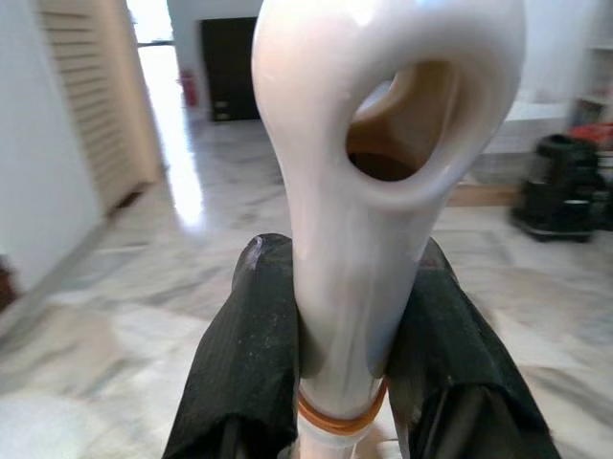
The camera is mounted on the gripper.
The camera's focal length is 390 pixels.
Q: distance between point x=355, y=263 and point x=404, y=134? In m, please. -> 0.023 m
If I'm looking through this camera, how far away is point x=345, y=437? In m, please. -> 0.094 m
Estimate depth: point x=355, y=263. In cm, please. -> 5.9 cm
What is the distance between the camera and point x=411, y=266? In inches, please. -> 2.4 in
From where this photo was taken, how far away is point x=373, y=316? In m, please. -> 0.065 m
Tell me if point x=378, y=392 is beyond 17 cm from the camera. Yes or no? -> No
